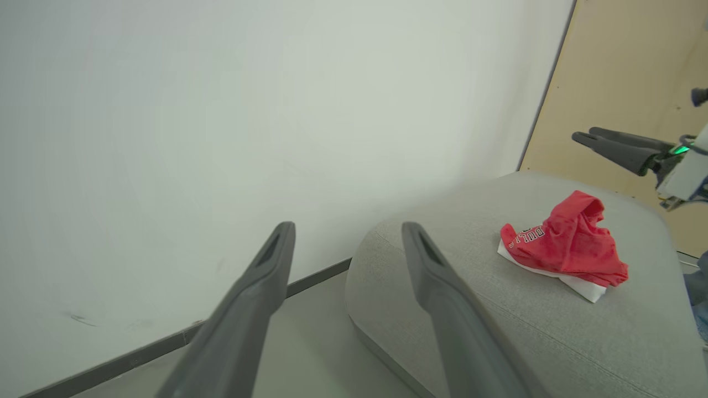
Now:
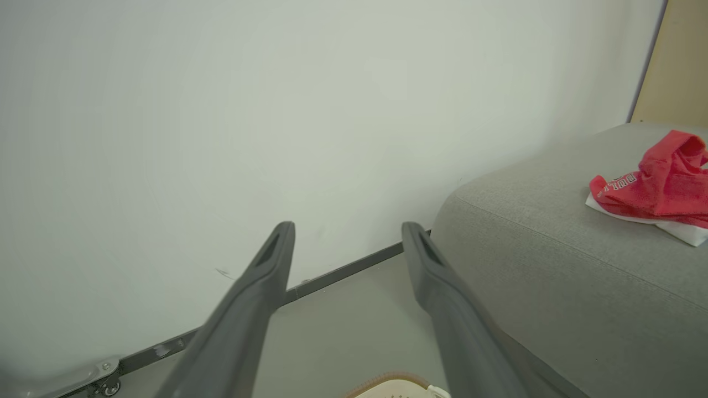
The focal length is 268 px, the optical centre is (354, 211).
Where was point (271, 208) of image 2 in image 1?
[150, 233]
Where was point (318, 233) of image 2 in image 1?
[215, 264]
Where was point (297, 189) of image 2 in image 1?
[191, 210]
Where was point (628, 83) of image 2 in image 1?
[519, 136]
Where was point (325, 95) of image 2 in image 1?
[237, 103]
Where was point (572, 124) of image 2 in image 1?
[477, 166]
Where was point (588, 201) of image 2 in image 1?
[500, 249]
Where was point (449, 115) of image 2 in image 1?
[374, 145]
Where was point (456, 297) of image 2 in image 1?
on the gripper
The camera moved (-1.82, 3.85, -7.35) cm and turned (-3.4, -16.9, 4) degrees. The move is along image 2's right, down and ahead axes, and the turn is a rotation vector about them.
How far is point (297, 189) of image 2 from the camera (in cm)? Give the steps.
Same point in image 1: (191, 210)
Lens distortion: small
Without the rotation = (191, 210) rotated by (3.4, 16.9, -4) degrees = (285, 203)
Shift in y = 203 - 189 = 14 px
Pixels from centre = 203 - 211 = -8 px
Depth = (focal length · move down - pixels from centre · move ahead) / shift = (268 · 3.85 - (-8) · (-7.35)) / 14 = (1031.8 - 58.8) / 14 = 973 / 14 = 69.5 cm
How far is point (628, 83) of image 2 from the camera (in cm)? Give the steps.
Same point in image 1: (519, 136)
Lens distortion: too large to triangulate
Depth ≈ 130.8 cm
